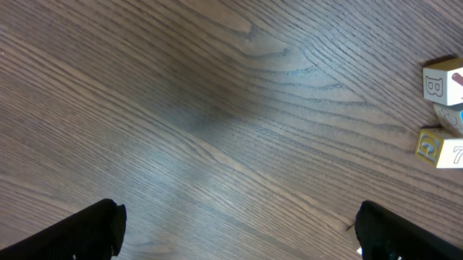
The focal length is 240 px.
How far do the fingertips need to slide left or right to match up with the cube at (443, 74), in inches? 6.9 right
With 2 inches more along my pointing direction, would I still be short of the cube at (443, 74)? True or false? True
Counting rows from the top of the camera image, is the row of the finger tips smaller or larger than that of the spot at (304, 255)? Smaller
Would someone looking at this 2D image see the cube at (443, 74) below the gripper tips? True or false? False
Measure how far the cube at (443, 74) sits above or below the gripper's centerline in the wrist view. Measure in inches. 1.2 up
